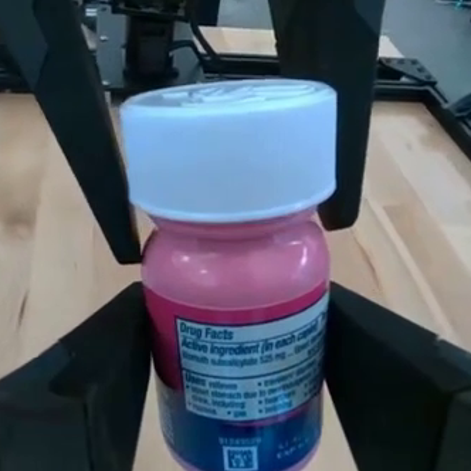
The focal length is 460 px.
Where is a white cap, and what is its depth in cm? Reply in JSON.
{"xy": [230, 141], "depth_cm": 7.0}
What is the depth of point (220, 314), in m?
0.079
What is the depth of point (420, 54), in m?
2.730
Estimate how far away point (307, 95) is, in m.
0.073
